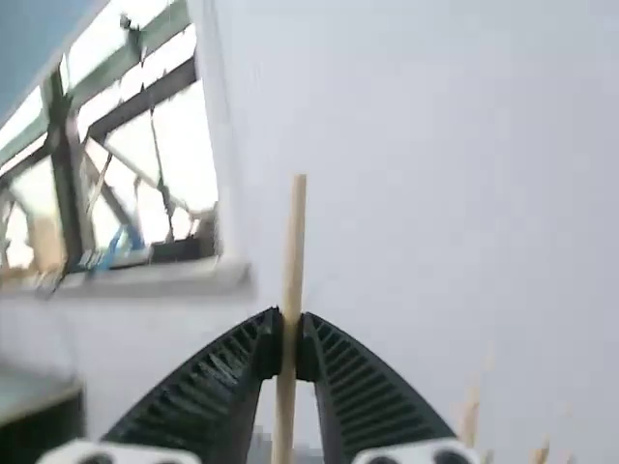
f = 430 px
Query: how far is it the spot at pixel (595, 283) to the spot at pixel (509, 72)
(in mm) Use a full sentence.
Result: The Euclidean distance from the spot at pixel (595, 283) to the spot at pixel (509, 72) measures 210 millimeters.
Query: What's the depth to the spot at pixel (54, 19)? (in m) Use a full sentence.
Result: The range from the camera to the spot at pixel (54, 19) is 1.181 meters.
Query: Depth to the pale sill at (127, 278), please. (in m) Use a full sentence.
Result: The z-distance from the camera to the pale sill at (127, 278) is 1.044 meters.
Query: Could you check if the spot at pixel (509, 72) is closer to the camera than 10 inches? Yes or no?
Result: no
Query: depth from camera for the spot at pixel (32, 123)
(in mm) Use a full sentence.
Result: The distance between the lens and the spot at pixel (32, 123) is 1425 millimeters.
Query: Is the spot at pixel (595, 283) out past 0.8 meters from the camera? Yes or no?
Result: no
